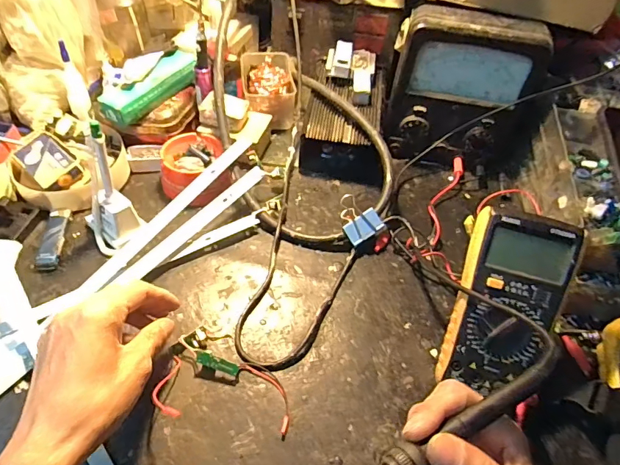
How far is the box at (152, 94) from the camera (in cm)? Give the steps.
Opposite edges: (100, 114), (195, 60)
True span ≈ 13.8 cm
Span in the image = √((195 − 100)² + (114 − 60)²) = 109 px
Focal length ≈ 430 px
Depth = focal length × true span ÷ span in the image = 430 × 13.8 ÷ 109 = 54.4 cm
